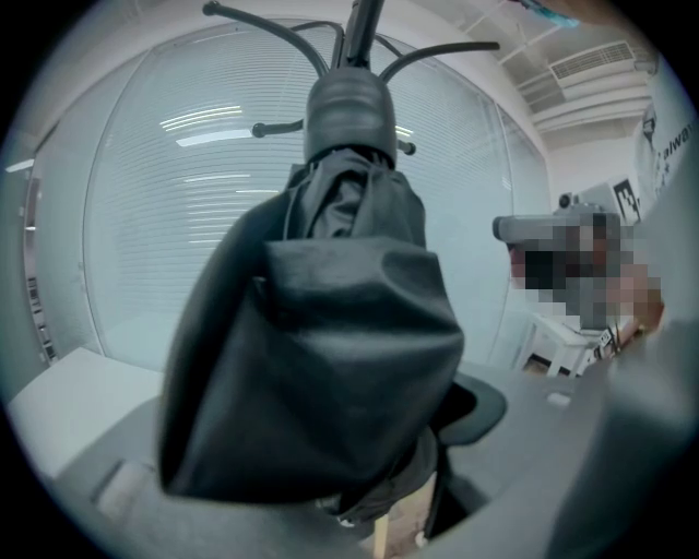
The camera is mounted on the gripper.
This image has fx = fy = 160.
what is distance of the point at (271, 187) to the camera
Roughly is fine.
483 mm

what is distance of the point at (230, 154) to the camera
Roughly is fine.
425 mm

what is distance of the point at (449, 257) to the camera
Roughly is fine.
815 mm

what is distance of the point at (461, 188) to the camera
Roughly is fine.
803 mm

